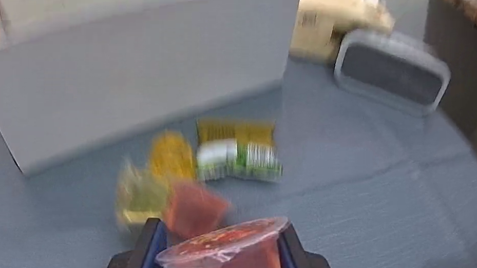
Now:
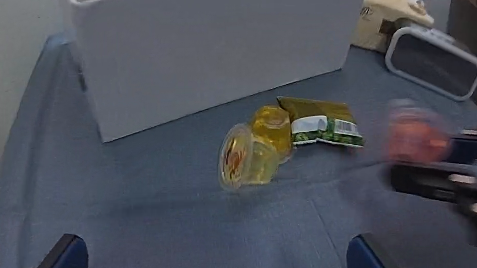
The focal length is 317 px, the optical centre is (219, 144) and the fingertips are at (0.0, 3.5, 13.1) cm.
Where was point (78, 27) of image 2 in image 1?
out of view
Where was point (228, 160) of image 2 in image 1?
[119, 196]
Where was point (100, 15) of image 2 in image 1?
out of view
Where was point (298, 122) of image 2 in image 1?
[203, 149]
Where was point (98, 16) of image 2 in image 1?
out of view
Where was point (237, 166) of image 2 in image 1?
[121, 204]
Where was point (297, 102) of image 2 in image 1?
[215, 124]
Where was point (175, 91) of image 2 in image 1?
[81, 122]
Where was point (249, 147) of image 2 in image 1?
[136, 184]
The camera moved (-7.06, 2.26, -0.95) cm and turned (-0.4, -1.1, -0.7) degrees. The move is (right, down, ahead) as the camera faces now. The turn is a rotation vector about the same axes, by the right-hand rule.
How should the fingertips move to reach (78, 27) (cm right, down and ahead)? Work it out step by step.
In image 1: out of view, so can't triangulate
Depth by eye ~ 17.2 cm
Right of the camera ~ -8.8 cm
Down from the camera ~ -7.3 cm
From the fingertips = (right, down, depth) - fingertips = (-8.8, -7.3, 17.2) - (0.0, 3.5, 13.1) = (-8.8, -10.8, 4.1) cm
Between the fingers? no
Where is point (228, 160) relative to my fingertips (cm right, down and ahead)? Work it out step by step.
In image 1: (119, 196)
Lens distortion: small
Without the rotation = (119, 196) rotated by (0.4, 1.1, 0.7) degrees = (125, 192)
Disparity in x = 125 - 228 = -103 px
Pixels from centre = 125 - 219 = -94 px
Depth = (focal length * move right - pixels from centre * move ahead) / disparity = (317 * (-7.06) - (-94) * (-0.95)) / (-103) = (-2238.02 - 89.3) / (-103) = -2327.32 / (-103) = 22.6 cm
Right of the camera = (x - centre x) * depth / focal length = (228 - 219) * 22.6 / 317 = 0.6 cm
Down from the camera = (y - centre y) * depth / focal length = (160 - 144) * 22.6 / 317 = 1.1 cm
From the fingertips = (right, down, depth) - fingertips = (0.6, 1.1, 22.6) - (0.0, 3.5, 13.1) = (0.6, -2.4, 9.5) cm
Between the fingers? no
